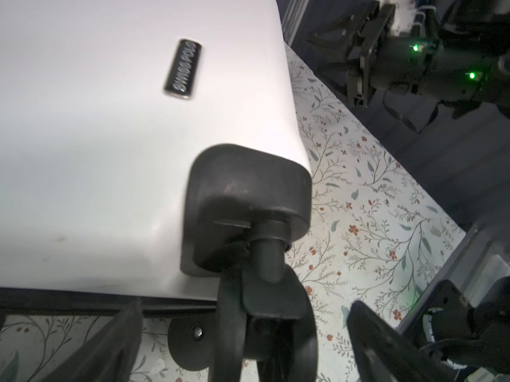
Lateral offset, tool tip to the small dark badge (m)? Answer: 0.036 m to the left or so.
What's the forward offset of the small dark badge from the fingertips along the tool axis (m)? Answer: About 0.076 m, forward only.
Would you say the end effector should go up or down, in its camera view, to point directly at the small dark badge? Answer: Shift up.
